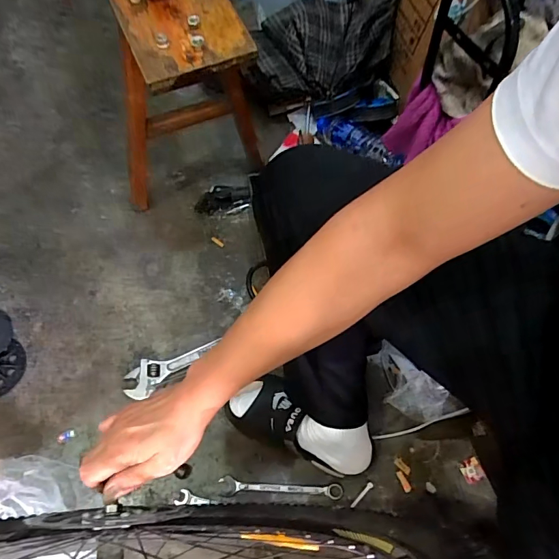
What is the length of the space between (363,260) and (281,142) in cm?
77.8

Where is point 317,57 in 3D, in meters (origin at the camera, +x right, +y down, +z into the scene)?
(0.082, -0.488, 1.008)

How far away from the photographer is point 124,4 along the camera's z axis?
61.5cm

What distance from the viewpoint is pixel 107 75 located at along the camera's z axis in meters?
1.07

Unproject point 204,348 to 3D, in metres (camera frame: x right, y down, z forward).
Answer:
(-0.145, 0.135, 0.801)

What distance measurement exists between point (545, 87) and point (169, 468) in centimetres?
40.0

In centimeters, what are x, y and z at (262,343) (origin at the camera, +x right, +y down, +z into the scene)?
(-1.6, 6.0, 38.2)

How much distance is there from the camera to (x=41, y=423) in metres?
0.72

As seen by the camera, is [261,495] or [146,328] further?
[146,328]

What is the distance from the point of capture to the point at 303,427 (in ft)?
2.16

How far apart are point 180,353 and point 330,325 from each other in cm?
48.6

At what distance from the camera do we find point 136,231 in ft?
3.01

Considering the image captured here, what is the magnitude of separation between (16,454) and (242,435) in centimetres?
39.8

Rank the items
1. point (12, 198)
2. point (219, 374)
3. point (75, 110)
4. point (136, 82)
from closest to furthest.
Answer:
point (219, 374) → point (136, 82) → point (12, 198) → point (75, 110)

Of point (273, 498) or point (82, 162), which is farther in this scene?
point (82, 162)

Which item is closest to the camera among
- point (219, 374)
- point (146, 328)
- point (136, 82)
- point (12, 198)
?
point (219, 374)

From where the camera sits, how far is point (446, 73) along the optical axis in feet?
2.13

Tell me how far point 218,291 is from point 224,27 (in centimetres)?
44.9

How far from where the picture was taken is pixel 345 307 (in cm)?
37.0

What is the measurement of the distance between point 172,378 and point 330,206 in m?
0.43

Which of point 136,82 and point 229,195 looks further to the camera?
point 229,195

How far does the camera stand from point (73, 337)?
80.2cm

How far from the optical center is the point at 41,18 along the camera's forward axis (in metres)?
1.09
